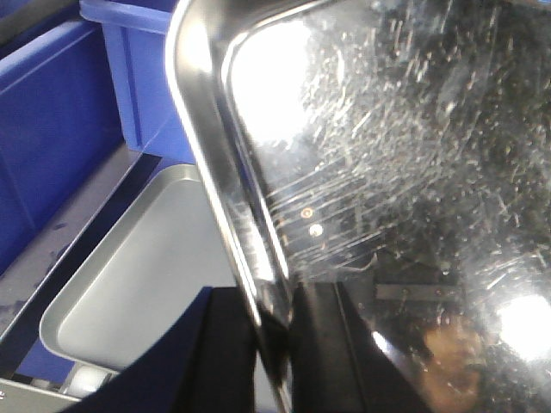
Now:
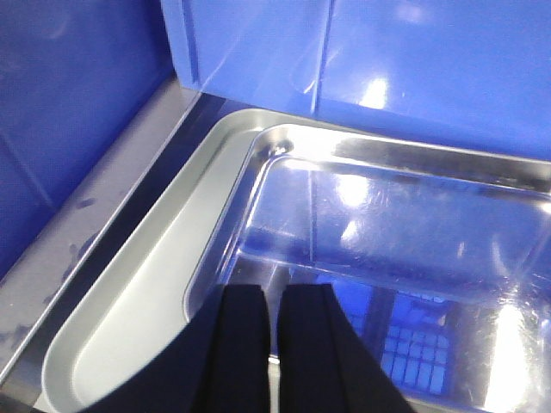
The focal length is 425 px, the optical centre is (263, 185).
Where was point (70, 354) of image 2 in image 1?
[56, 318]
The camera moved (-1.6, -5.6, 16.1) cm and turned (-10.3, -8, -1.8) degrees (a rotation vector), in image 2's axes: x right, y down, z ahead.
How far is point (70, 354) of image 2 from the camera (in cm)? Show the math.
Same point in image 1: (56, 318)
Lens distortion: small
With the camera's turn undone = (56, 318) rotated by (10.3, 8, 1.8) degrees = (129, 228)
Disparity in y = 228 - 354 = -126 px
Pixels from centre = 228 - 185 = 43 px
Depth = (focal length * move down - pixels from centre * move ahead) / disparity = (425 * (-5.6) - 43 * 16.1) / (-126) = (-2380 - 692.3) / (-126) = -3072.3 / (-126) = 24.4 cm
